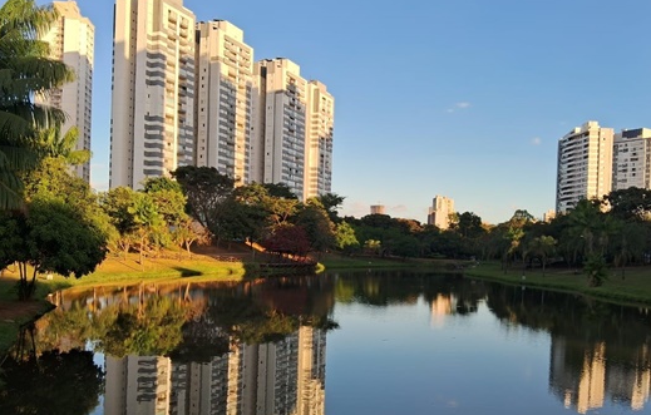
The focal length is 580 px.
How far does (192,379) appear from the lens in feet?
64.0

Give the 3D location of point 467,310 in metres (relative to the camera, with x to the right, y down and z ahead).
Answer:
(11.28, 8.19, 46.33)

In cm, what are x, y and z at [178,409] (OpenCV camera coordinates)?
(-412, 568, 1634)

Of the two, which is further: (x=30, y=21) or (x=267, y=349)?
(x=267, y=349)

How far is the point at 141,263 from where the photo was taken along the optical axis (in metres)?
66.0

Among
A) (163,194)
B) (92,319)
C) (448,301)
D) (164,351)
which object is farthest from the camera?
(163,194)

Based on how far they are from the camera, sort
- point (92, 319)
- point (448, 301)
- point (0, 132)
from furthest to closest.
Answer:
point (448, 301) → point (92, 319) → point (0, 132)

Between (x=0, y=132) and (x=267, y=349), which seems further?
(x=267, y=349)

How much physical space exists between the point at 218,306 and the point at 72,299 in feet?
32.1

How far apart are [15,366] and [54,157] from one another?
26010 millimetres

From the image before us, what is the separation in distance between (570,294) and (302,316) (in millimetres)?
38522

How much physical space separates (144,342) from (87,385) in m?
6.98

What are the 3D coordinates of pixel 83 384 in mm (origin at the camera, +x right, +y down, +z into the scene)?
(-7642, 5586, 18377)

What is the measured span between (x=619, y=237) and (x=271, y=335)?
213 ft

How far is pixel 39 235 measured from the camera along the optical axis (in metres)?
28.4

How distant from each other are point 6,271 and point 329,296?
26.4 meters

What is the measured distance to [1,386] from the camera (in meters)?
17.2

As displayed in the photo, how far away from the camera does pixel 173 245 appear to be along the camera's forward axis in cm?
7948

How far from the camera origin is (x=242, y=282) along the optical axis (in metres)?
63.2

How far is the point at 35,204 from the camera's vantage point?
30.3 m

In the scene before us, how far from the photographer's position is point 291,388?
19808 millimetres

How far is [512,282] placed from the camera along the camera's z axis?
79.7 meters

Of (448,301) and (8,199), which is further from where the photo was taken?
(448,301)
